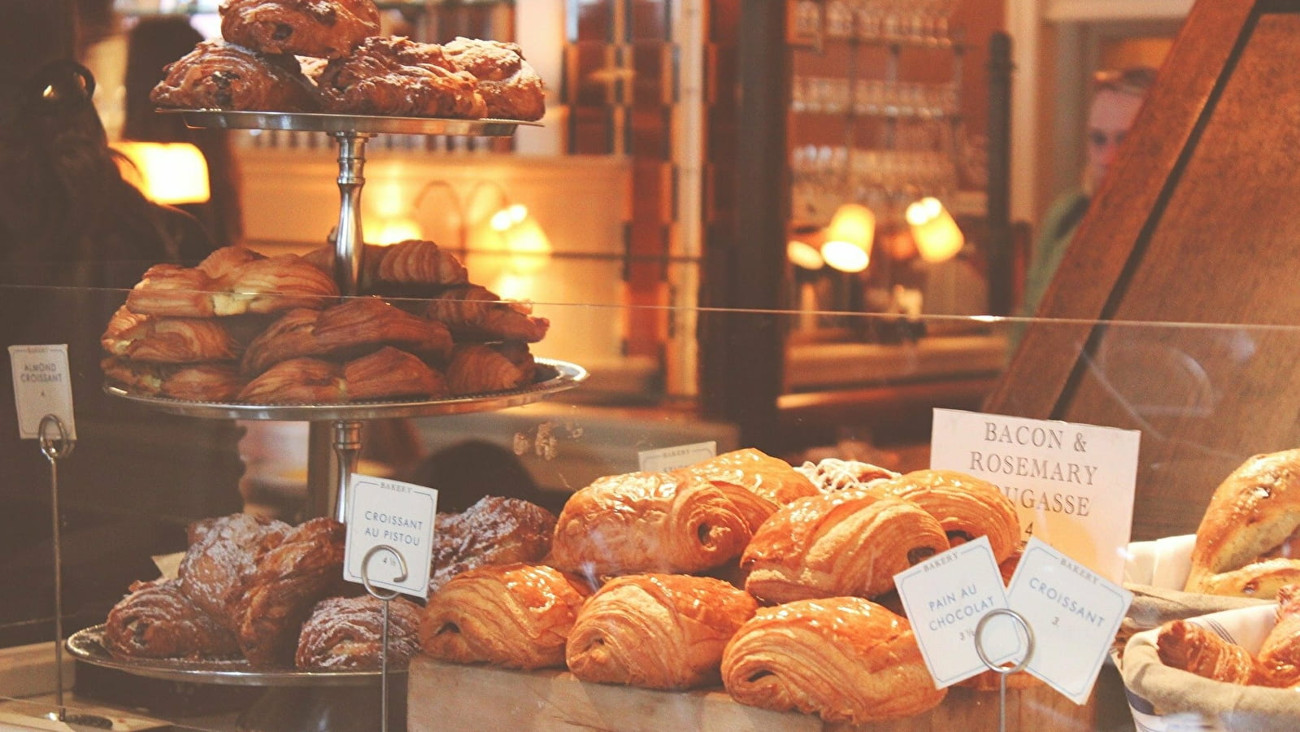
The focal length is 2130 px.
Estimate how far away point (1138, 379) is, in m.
1.180
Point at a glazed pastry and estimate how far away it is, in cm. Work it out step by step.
Position in the image: (831, 662)
Opposite edges: (724, 651), (945, 690)
Apparent size = √((945 − 724)² + (690 − 651)²) = 224 px
Actual size ≈ 11.8 cm
Depth = focal length × actual size ÷ apparent size = 2130 × 11.8 ÷ 224 = 112.2 cm
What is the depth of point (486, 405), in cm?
135.8
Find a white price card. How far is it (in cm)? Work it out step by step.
Position in the image: (1050, 477)
Opposite edges: (935, 412), (1130, 521)
Apparent size = √((1130 − 935)² + (521 − 412)²) = 223 px
Actual size ≈ 12.3 cm
Depth = focal length × actual size ÷ apparent size = 2130 × 12.3 ÷ 223 = 117.5 cm
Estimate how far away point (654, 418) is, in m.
1.322
